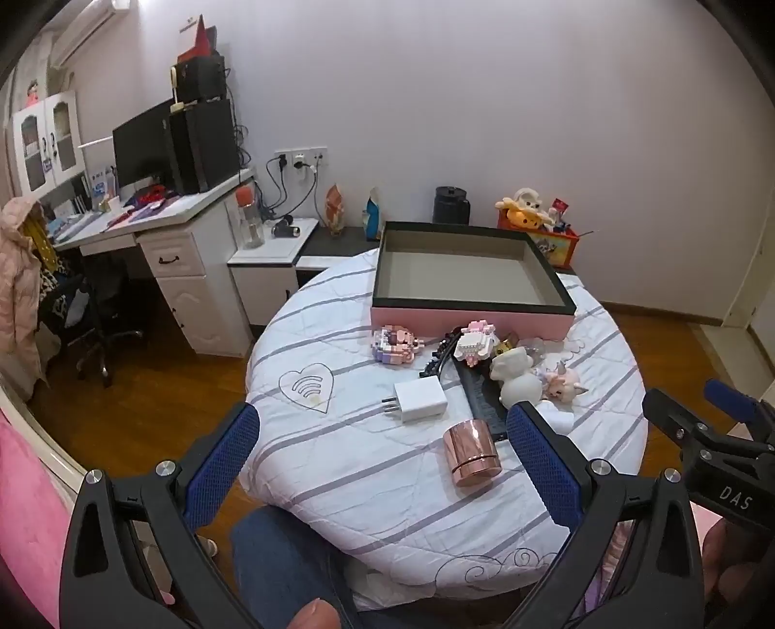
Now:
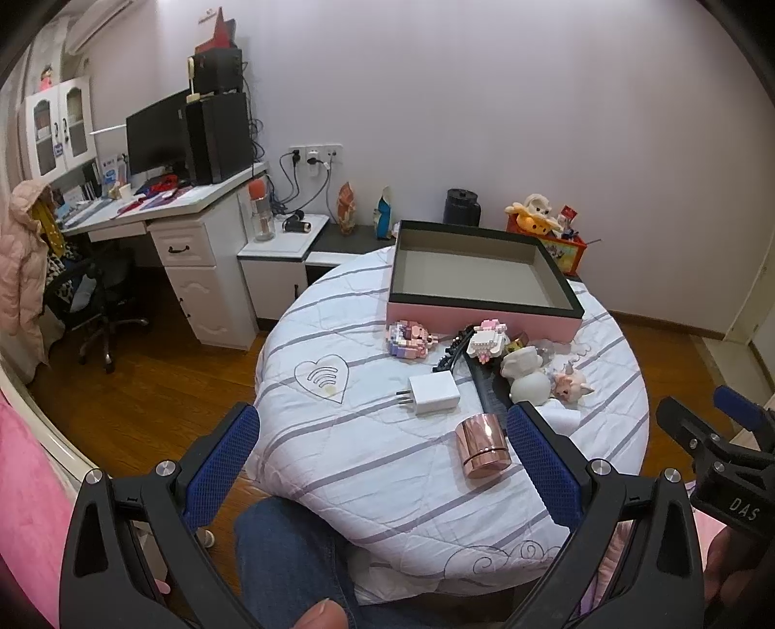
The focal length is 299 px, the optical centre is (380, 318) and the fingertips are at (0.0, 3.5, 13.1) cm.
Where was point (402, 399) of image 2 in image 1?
[388, 407]
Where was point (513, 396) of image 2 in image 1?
[503, 399]
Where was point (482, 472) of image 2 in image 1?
[472, 480]
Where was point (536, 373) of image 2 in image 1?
[527, 375]
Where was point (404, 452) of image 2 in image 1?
[391, 461]
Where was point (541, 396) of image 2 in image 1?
[533, 397]
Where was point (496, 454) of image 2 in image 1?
[486, 462]
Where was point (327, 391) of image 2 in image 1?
[312, 400]
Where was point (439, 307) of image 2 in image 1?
[424, 310]
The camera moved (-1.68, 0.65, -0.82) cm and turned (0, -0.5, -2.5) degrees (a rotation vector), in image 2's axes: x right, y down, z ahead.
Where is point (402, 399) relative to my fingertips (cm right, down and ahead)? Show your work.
Match in image 1: (388, 407)
Lens distortion: small
Without the rotation = (388, 407) rotated by (0, 0.5, 2.5) degrees = (387, 407)
Shift in x = 387 - 402 = -15 px
Pixels from centre = 387 - 380 = 7 px
Depth = (focal length * move right - pixels from centre * move ahead) / shift = (299 * (-1.68) - 7 * (-0.82)) / (-15) = (-502.32 - (-5.74)) / (-15) = -496.58 / (-15) = 33.1 cm
Right of the camera: about 2.5 cm
Down from the camera: about 9.3 cm
From the fingertips = (right, down, depth) - fingertips = (2.5, 9.3, 33.1) - (0.0, 3.5, 13.1) = (2.5, 5.8, 20.0) cm
Between the fingers? no
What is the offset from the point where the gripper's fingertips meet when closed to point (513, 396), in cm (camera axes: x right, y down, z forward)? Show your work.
Match in image 1: (503, 399)
Lens distortion: too large to triangulate
Depth: about 30.2 cm
Right of the camera: about 14.8 cm
Down from the camera: about 8.7 cm
From the fingertips = (right, down, depth) - fingertips = (14.8, 8.7, 30.2) - (0.0, 3.5, 13.1) = (14.8, 5.2, 17.1) cm
Between the fingers? no
